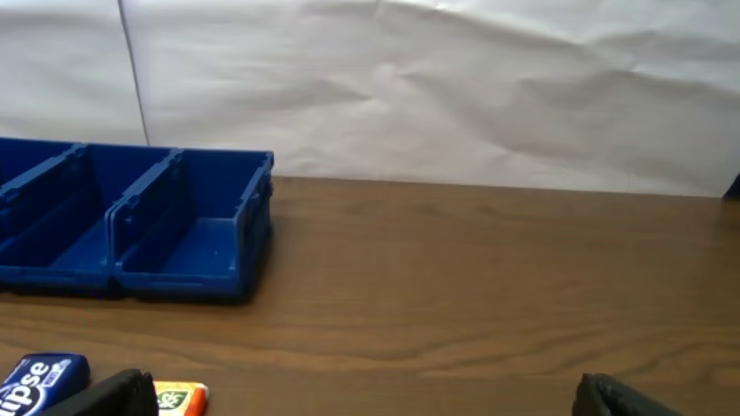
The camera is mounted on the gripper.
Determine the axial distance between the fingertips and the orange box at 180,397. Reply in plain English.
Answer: The axial distance from the jaws to the orange box at 180,397 is 12.0 cm.
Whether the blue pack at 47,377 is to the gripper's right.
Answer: nope
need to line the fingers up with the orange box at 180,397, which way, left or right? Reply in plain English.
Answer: To line up with the orange box at 180,397, the gripper must shift left.
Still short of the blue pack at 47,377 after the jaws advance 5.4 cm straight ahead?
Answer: yep
